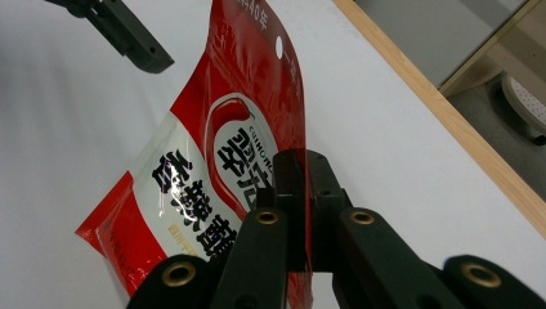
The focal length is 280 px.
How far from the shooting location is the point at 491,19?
1.12 m

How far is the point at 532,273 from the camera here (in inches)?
11.75

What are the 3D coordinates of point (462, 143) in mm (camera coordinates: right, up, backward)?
(285, 16, -415)

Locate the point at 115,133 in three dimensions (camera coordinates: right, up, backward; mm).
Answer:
(-151, 20, -268)

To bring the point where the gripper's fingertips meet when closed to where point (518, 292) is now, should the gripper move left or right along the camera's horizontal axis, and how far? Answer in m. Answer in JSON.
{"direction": "right", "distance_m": 0.036}

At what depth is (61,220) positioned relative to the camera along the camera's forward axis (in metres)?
0.22

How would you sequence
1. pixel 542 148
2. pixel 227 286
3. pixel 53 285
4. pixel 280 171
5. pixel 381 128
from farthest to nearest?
pixel 542 148
pixel 381 128
pixel 53 285
pixel 280 171
pixel 227 286

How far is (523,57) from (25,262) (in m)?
1.53

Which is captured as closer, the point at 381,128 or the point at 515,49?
the point at 381,128

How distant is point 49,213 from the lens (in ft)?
0.71

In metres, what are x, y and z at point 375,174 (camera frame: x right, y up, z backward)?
(0.118, -0.023, -0.319)

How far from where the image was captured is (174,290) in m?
0.05

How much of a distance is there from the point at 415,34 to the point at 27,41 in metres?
1.53

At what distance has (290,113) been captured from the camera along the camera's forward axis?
9.9cm

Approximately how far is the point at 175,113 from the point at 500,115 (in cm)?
189.2

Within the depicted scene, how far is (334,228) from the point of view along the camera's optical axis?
0.243ft

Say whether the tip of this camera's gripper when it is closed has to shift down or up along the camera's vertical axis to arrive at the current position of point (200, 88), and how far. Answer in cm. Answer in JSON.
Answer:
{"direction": "up", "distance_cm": 4.9}

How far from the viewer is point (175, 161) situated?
18.8 centimetres

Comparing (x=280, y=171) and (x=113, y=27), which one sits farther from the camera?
(x=113, y=27)

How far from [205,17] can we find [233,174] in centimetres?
32.0

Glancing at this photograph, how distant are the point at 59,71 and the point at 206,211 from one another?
24.5 centimetres

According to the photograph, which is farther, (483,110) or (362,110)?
(483,110)

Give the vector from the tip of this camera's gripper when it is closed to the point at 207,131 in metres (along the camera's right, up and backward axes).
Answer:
(-0.049, 0.021, -0.064)

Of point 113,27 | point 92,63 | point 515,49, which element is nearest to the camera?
point 113,27

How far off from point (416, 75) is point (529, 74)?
3.254 ft

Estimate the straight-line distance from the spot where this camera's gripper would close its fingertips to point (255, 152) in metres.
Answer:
0.04

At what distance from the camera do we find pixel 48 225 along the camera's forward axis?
0.21m
